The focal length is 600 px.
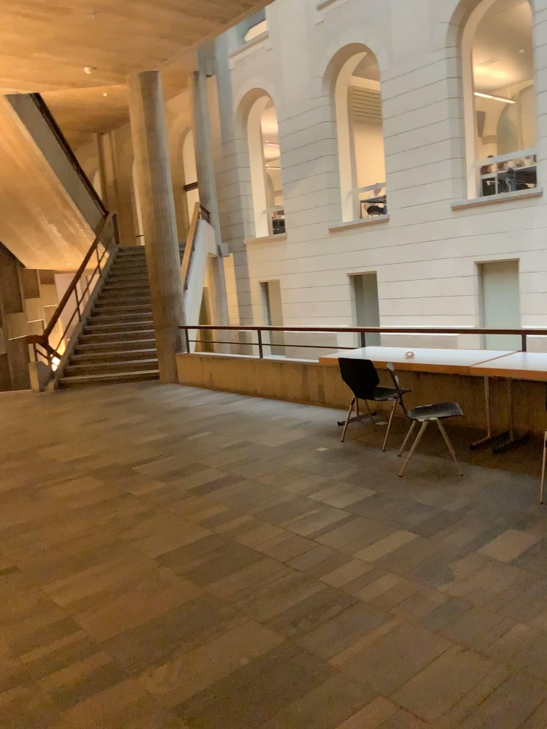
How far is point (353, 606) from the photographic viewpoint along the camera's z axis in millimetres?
2840

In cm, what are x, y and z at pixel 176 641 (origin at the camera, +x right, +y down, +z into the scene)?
(-44, 124, 269)

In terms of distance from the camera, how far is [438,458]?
16.0 feet

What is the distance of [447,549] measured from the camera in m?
3.33

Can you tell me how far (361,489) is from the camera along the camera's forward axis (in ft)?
14.3

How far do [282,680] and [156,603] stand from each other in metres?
0.89

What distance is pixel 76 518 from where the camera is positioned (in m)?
4.21

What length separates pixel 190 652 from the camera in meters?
2.60

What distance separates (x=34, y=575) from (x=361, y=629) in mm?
1903

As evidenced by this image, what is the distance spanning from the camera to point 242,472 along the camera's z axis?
4984 mm

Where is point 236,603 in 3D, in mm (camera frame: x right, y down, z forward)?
(-187, 1181, 2957)

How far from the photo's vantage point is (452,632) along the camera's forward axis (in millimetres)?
2578

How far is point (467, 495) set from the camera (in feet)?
13.4

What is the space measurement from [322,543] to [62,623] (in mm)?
1454

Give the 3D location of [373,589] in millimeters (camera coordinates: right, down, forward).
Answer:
(486, 1119, 2979)
